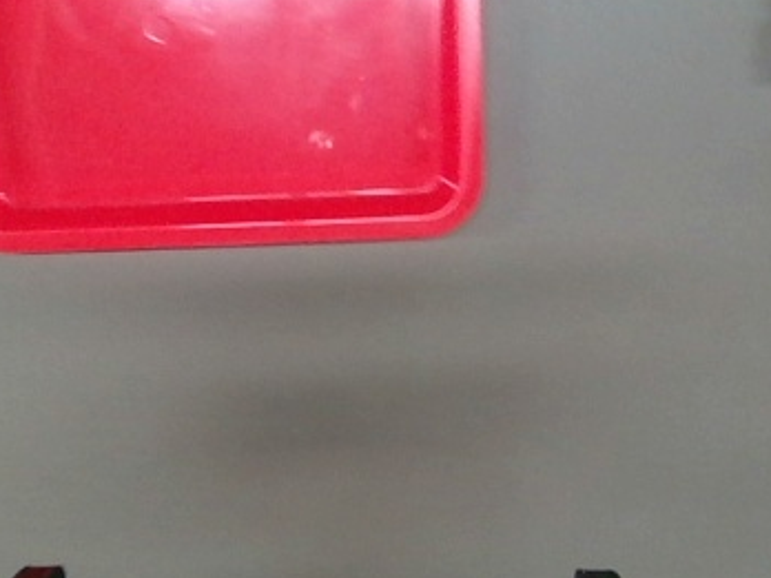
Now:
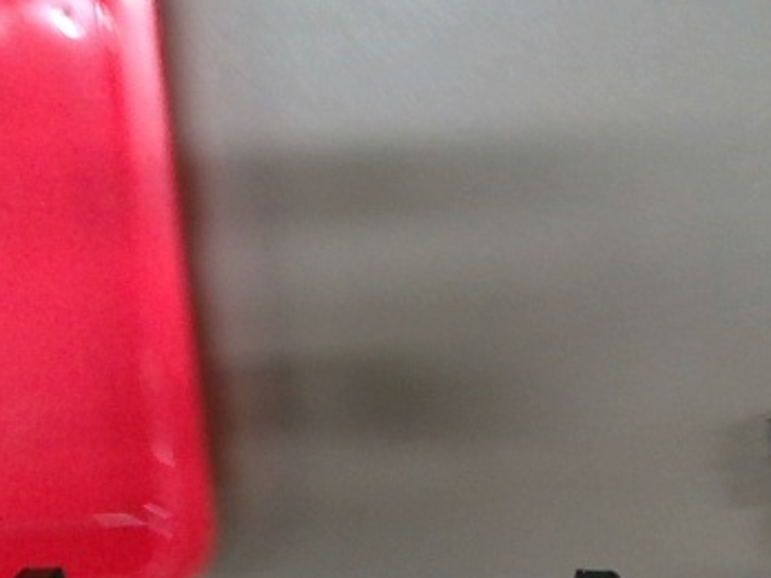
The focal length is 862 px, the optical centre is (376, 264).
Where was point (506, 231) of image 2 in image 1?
[667, 2]
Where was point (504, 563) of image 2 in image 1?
[655, 232]
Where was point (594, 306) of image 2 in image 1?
[721, 54]
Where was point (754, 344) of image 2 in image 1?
out of view
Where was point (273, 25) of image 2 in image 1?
out of view
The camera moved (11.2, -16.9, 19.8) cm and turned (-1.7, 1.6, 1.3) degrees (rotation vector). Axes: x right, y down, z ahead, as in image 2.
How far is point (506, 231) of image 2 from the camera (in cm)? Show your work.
Match in image 1: (667, 2)
Lens distortion: small
Without the rotation = (667, 2) rotated by (1.7, -1.6, -1.3) degrees = (637, -30)
Disparity in y = -30 - 231 = -261 px
Pixels from centre = -30 - 264 = -294 px
Depth = (focal length * move down - pixels from centre * move ahead) / disparity = (862 * (-16.9) - (-294) * 19.8) / (-261) = (-14567.8 - (-5821.2)) / (-261) = -8746.6 / (-261) = 33.5 cm
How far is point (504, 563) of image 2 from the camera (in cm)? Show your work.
Match in image 1: (655, 232)
Lens distortion: small
Without the rotation = (655, 232) rotated by (1.7, -1.6, -1.3) degrees = (628, 201)
Disparity in y = 201 - 563 = -362 px
Pixels from centre = 201 - 264 = -63 px
Depth = (focal length * move down - pixels from centre * move ahead) / disparity = (862 * (-16.9) - (-63) * 19.8) / (-362) = (-14567.8 - (-1247.4)) / (-362) = -13320.4 / (-362) = 36.8 cm
